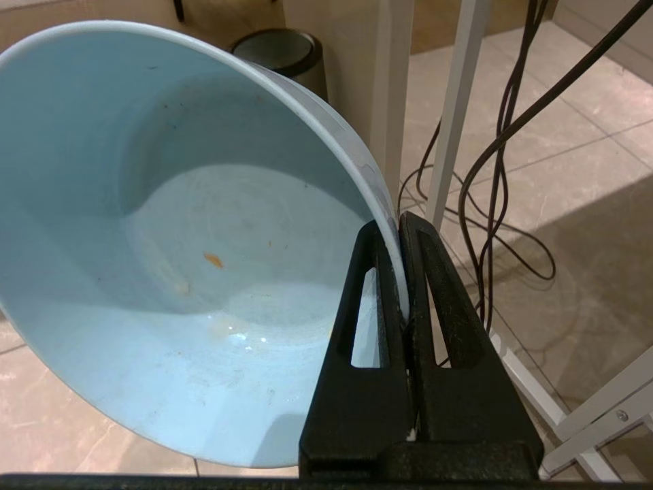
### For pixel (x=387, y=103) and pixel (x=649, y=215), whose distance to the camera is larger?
Pixel (x=649, y=215)

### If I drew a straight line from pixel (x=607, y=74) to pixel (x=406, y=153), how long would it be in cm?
75.4cm

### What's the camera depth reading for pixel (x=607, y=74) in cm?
131.9cm

